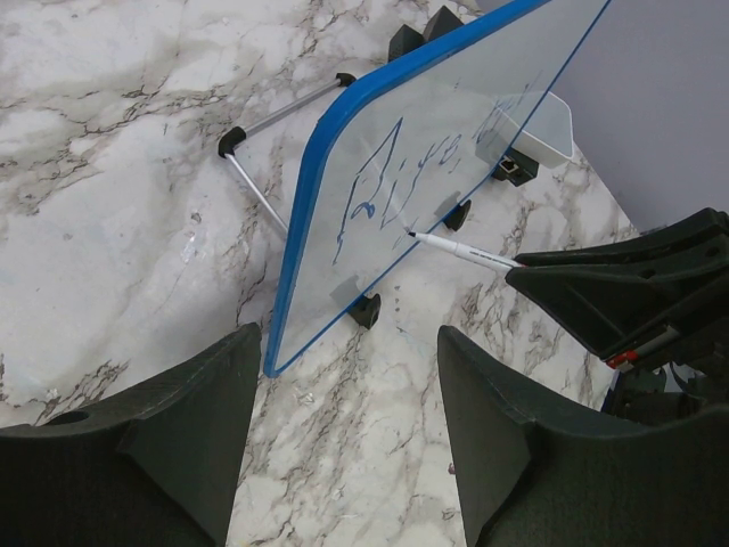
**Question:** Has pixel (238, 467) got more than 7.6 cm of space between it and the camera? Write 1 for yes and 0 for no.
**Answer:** 1

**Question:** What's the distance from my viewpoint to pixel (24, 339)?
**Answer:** 23.5 cm

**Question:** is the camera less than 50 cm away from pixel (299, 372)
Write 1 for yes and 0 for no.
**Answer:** 1

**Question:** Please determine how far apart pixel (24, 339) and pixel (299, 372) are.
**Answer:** 15.9 cm

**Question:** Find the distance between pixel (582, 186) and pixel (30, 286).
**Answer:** 58.1 cm

